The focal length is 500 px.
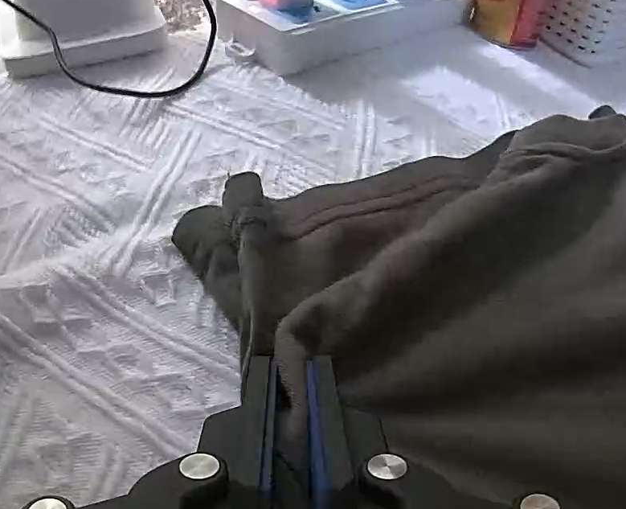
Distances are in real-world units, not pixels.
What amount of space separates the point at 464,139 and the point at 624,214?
0.290ft

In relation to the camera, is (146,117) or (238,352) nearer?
(238,352)

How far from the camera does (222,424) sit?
94mm

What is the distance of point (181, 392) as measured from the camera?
0.138 m

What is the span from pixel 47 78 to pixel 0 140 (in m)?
0.056

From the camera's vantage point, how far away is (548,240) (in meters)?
0.169

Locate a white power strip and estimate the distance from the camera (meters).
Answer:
(343,20), 0.253 meters

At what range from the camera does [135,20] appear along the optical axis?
0.851 ft

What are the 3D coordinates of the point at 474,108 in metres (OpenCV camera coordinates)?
(0.089, -0.079, 0.254)

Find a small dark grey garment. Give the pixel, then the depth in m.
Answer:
(552, 293), 0.156 m

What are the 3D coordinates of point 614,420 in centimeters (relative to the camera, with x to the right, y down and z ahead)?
(9.7, 5.4, 13.2)

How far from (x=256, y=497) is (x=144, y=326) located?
0.293 ft

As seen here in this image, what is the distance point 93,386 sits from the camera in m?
0.134

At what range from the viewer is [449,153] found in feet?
0.742

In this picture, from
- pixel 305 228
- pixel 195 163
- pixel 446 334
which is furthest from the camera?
pixel 195 163

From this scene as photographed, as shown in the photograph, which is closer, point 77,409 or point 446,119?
point 77,409

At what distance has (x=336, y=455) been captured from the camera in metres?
0.084

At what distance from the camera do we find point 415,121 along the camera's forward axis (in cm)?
24.0

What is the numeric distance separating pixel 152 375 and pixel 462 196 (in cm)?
11.9
